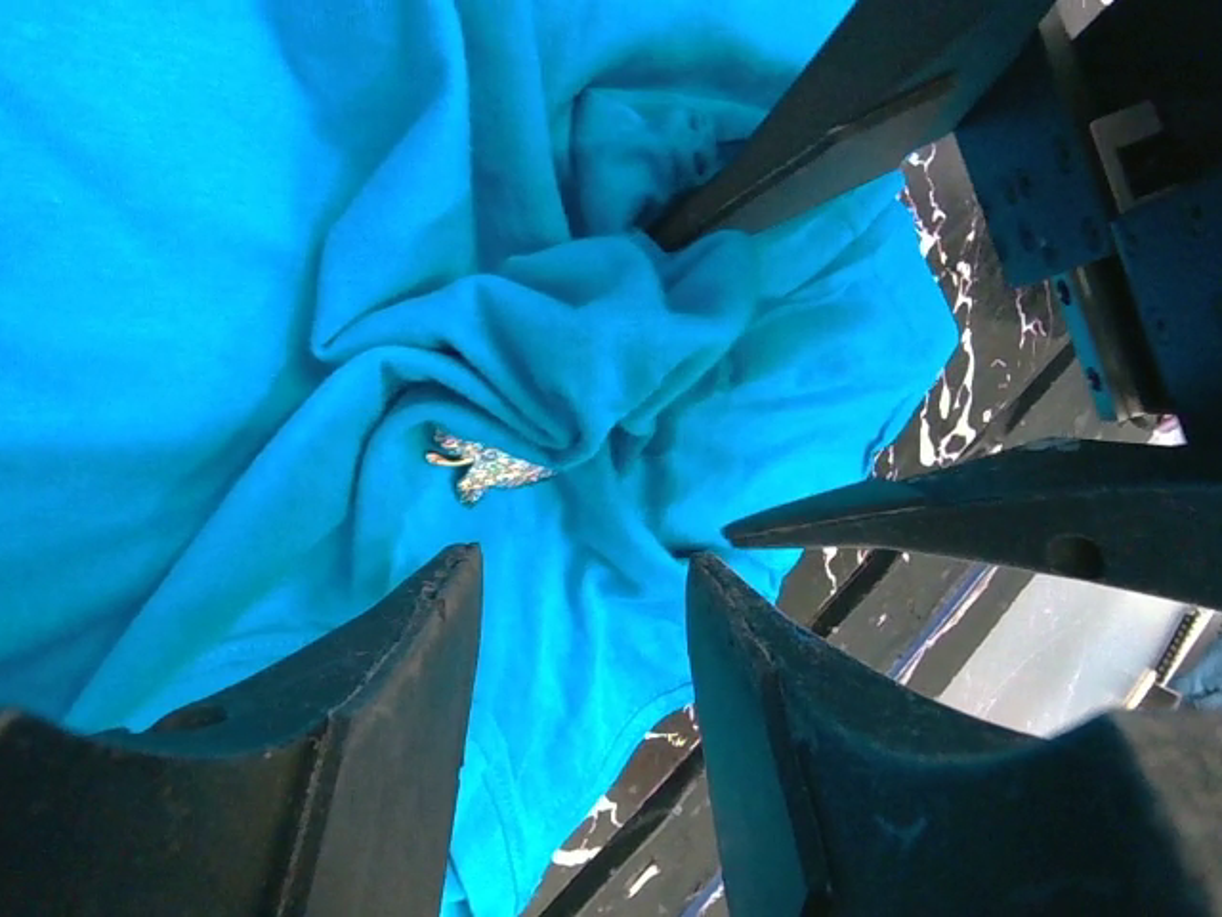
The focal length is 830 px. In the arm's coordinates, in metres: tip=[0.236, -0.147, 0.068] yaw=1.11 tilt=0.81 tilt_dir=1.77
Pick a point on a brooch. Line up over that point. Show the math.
Brooch: at (491, 469)
Going straight down, the gripper lands at: (443, 478)
Offset right in the image ≈ 0.011 m
Offset up in the image ≈ 0.000 m
Image right, in the arm's axes = (cos(yaw), sin(yaw)) = (cos(1.11), sin(1.11)) = (0.445, 0.896)
Image up, in the arm's axes = (-sin(yaw), cos(yaw)) = (-0.896, 0.445)
Move = offset right · image right + offset up · image up = 0.011 · (0.445, 0.896) + 0.000 · (-0.896, 0.445) = (0.005, 0.010) m
Goal = tip + move = (0.236, -0.147) + (0.005, 0.010) = (0.241, -0.137) m
Distance to move = √(0.005² + 0.010²) = 0.011 m
Already lined up (within 0.02 m)? 0.011 < 0.02, so yes
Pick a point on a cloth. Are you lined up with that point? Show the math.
Cloth: at (222, 243)
Going straight down, the gripper lands at: (443, 478)
Offset right in the image ≈ -0.039 m
Offset up in the image ≈ 0.056 m
Image right, in the arm's axes = (cos(yaw), sin(yaw)) = (cos(1.11), sin(1.11)) = (0.445, 0.896)
Image up, in the arm's axes = (-sin(yaw), cos(yaw)) = (-0.896, 0.445)
Move = offset right · image right + offset up · image up = -0.039 · (0.445, 0.896) + 0.056 · (-0.896, 0.445) = (-0.068, -0.010) m
Goal = tip + move = (0.236, -0.147) + (-0.068, -0.010) = (0.168, -0.157) m
Distance to move = √((-0.068)² + (-0.010)²) = 0.069 m
Lined up (within 0.02 m)? 0.069 ≥ 0.02, so no
